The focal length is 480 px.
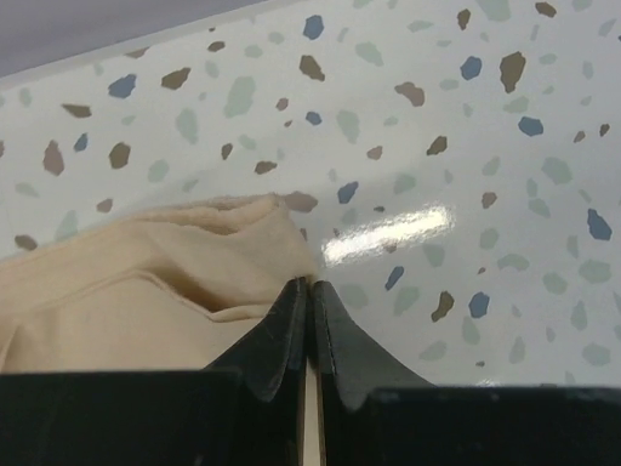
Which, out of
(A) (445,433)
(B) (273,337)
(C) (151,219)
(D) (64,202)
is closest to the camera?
(A) (445,433)

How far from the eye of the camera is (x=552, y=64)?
0.29 metres

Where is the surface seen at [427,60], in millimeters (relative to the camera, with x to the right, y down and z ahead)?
(72, -107, 293)

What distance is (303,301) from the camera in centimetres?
12.2

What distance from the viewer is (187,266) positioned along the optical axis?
0.26 metres

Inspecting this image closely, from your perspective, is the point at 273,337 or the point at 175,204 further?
the point at 175,204

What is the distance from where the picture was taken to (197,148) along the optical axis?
0.941 feet

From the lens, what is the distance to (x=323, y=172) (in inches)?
11.33

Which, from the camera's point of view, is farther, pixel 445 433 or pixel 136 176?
pixel 136 176

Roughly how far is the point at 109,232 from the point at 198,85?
0.10 m

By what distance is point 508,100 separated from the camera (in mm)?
293

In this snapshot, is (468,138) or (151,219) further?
(468,138)

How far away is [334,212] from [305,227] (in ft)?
0.06

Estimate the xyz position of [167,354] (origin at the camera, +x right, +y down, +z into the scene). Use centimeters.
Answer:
(-8.2, 7.0, 27.3)

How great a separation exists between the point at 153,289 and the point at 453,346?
0.583 feet

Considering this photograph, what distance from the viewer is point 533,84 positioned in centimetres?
29.4

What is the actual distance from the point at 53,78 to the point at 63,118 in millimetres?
26

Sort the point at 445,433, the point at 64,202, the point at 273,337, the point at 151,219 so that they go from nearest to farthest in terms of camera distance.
the point at 445,433 < the point at 273,337 < the point at 151,219 < the point at 64,202

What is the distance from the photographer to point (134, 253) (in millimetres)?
264

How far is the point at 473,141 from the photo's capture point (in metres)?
0.29

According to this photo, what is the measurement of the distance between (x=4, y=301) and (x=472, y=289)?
273mm

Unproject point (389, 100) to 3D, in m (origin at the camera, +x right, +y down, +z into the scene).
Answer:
(0.049, -0.081, 0.291)
